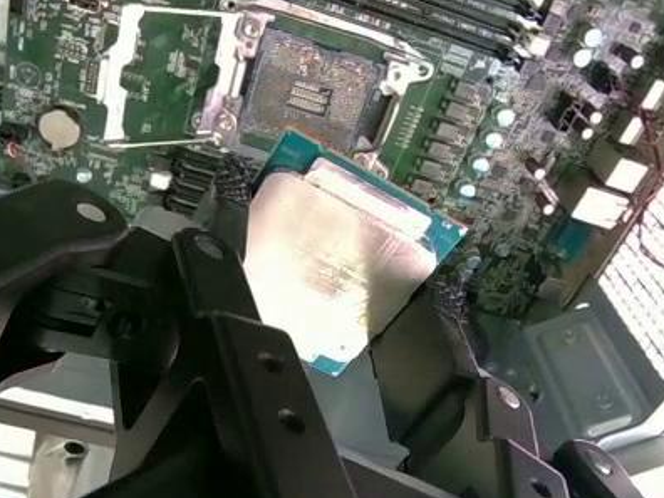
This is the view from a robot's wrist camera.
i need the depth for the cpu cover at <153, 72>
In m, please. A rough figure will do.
The depth is 0.32 metres.
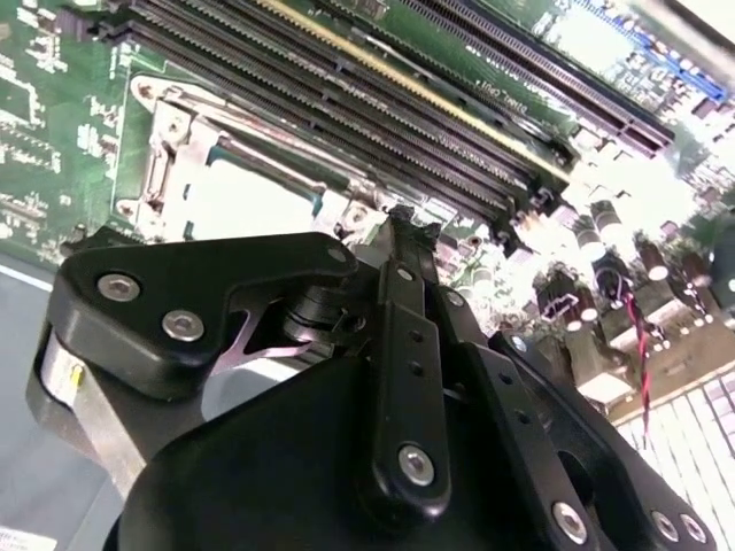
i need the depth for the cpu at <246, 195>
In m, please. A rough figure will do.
The depth is 0.16 metres.
